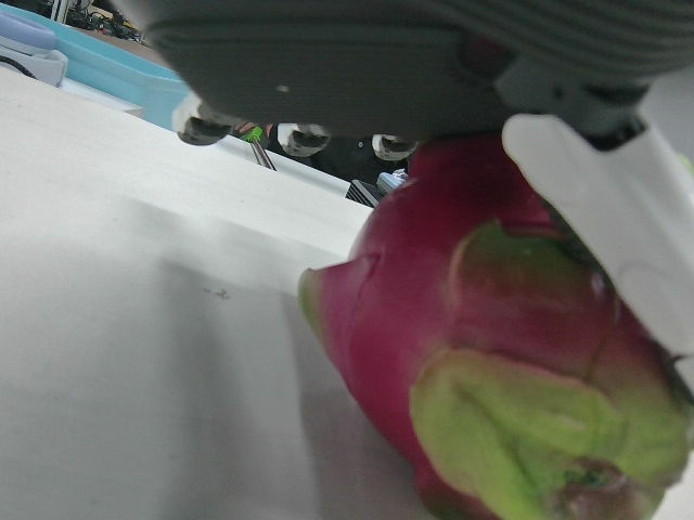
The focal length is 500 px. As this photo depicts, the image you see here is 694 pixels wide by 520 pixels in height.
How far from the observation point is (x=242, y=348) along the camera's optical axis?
0.578 feet

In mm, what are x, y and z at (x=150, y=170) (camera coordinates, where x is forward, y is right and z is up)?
(334, -132, 58)

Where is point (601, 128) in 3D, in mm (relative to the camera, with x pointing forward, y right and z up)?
(73, 37, 19)

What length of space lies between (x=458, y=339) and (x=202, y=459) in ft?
0.235

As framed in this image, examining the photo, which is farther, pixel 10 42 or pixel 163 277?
pixel 10 42

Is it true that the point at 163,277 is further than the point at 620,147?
Yes

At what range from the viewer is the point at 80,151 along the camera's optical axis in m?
0.312

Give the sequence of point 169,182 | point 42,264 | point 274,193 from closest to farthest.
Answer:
point 42,264, point 169,182, point 274,193

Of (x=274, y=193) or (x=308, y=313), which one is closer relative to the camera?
(x=308, y=313)

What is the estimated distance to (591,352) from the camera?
87 millimetres

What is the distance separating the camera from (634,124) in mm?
73

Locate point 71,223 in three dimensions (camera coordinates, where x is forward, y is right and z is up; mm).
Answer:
(214, -119, 15)

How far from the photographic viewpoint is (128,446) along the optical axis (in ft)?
0.385

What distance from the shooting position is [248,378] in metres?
0.161

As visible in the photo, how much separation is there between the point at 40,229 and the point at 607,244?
0.668 ft

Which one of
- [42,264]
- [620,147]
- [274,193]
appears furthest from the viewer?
[274,193]

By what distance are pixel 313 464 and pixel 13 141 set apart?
0.851ft

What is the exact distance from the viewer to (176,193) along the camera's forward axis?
310 mm

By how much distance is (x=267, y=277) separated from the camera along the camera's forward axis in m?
0.243

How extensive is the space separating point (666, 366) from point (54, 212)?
22.8 cm

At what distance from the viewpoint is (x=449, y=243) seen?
0.099m

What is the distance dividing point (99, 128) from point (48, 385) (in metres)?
0.312

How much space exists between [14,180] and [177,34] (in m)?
0.198
